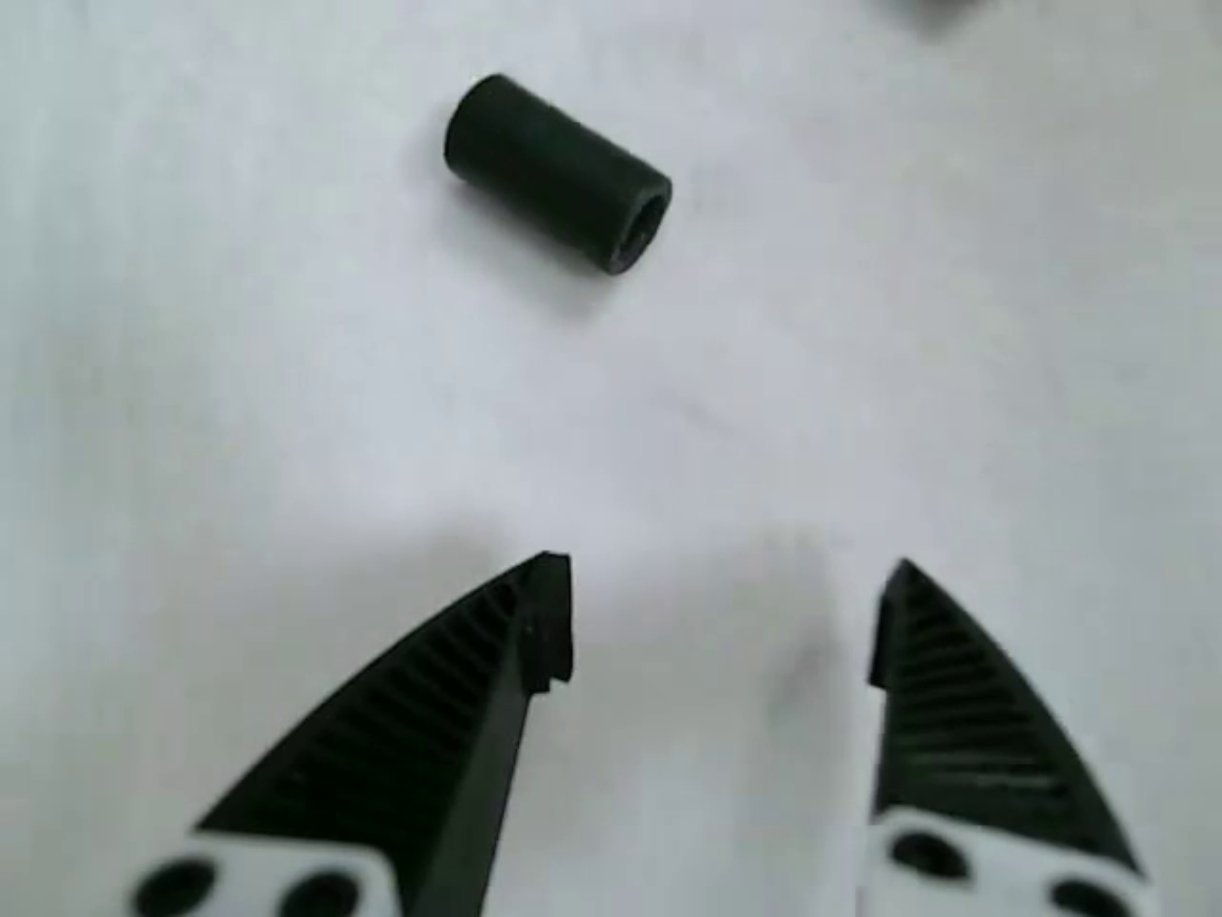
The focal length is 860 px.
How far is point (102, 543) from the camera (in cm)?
15.4
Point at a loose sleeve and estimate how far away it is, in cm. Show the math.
Location: (560, 172)
Edges: (457, 109), (653, 235)
Size in pixels = sqrt((653 - 457)^2 + (235 - 109)^2) = 233 px
Real size ≈ 3.7 cm
Depth = focal length * real size / size in pixels = 860 * 3.7 / 233 = 13.7 cm
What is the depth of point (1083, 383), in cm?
13.3
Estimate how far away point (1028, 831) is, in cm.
7.7
